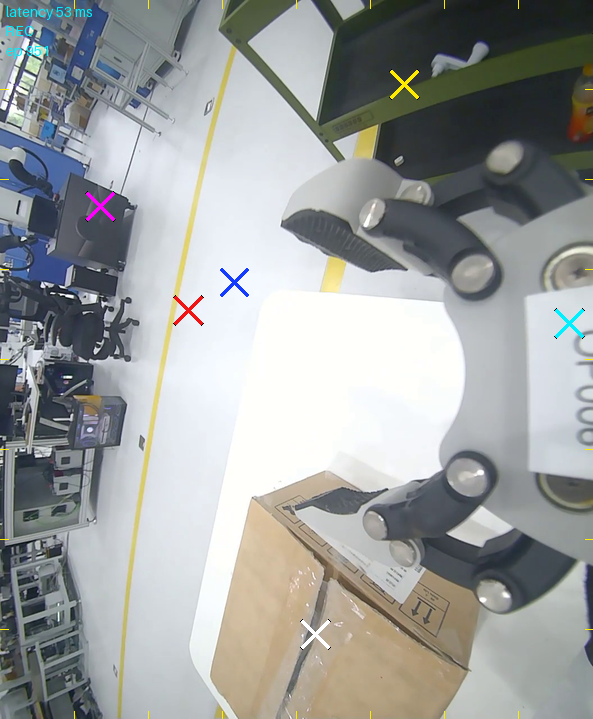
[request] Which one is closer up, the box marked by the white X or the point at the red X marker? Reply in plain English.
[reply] I'd say the box marked by the white X.
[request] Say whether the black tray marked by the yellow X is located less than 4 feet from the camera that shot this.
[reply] yes
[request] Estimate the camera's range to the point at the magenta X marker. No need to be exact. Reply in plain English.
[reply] Close to 9 feet.
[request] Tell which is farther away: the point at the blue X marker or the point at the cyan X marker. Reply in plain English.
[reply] The point at the blue X marker, it's more distant.
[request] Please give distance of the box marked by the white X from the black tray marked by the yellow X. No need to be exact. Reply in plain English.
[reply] Around 3 feet, point to point.
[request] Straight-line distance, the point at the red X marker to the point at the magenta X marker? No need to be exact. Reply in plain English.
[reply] approx 6 feet
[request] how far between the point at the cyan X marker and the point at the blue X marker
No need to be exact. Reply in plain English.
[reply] It's about 6 feet.
